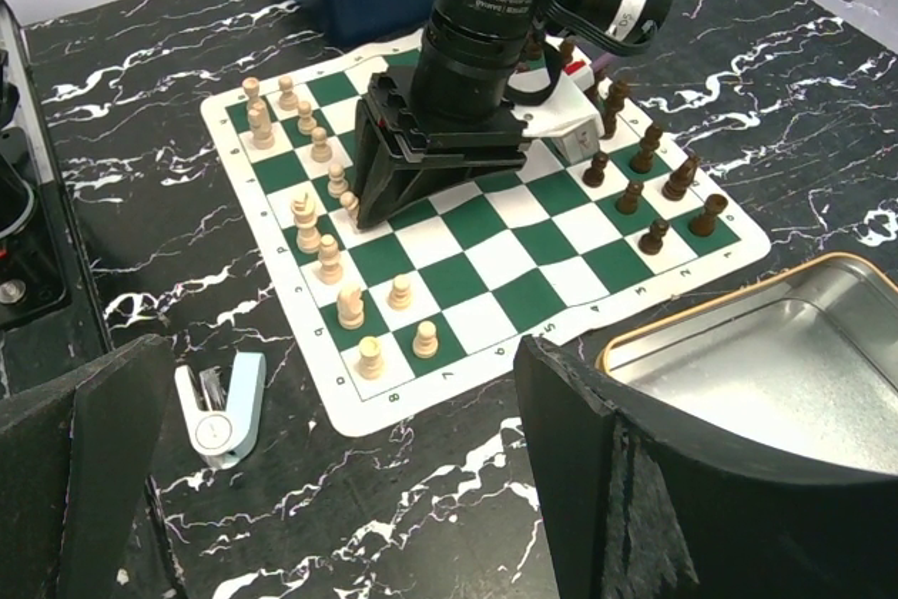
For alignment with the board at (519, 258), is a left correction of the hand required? Nope
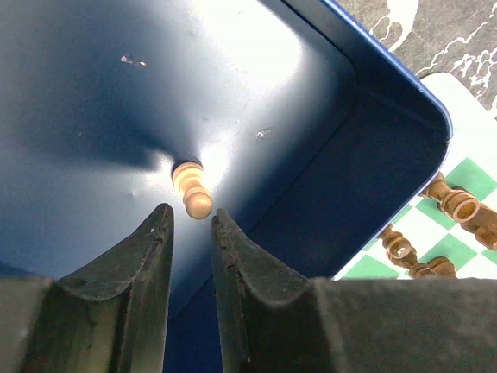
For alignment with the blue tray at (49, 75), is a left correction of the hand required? Yep
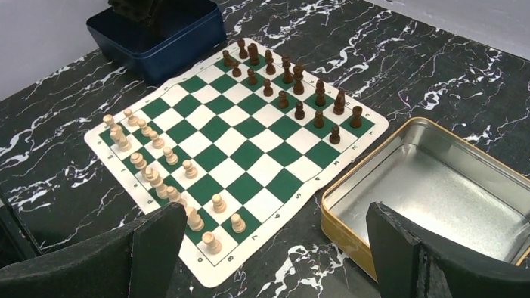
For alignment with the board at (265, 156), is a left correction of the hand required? Yep
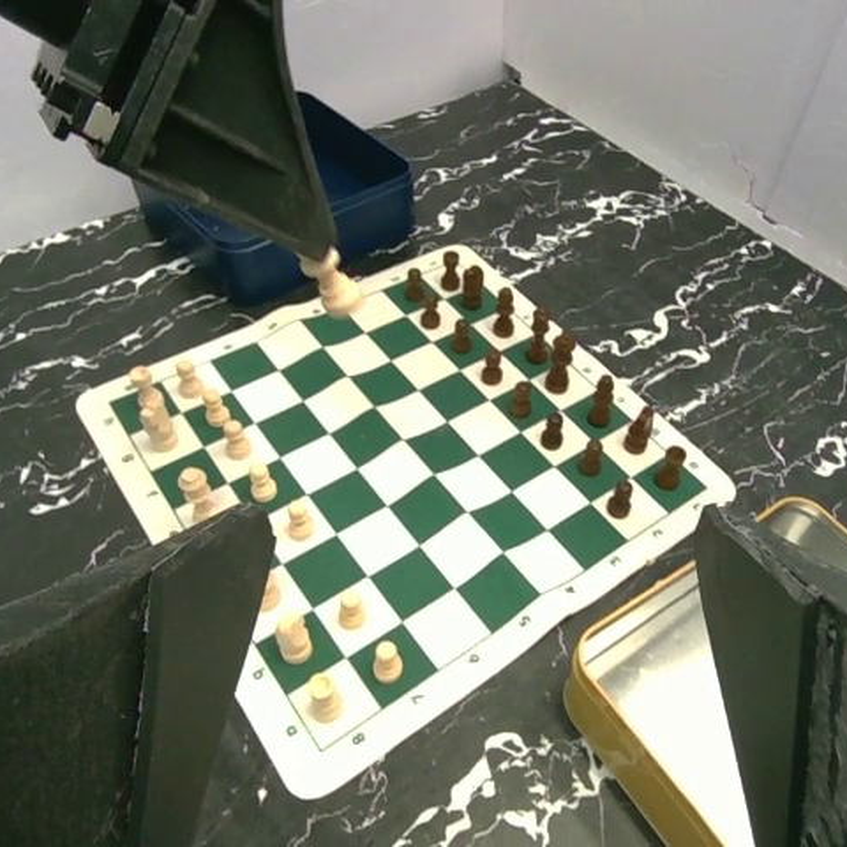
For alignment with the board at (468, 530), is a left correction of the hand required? Yep
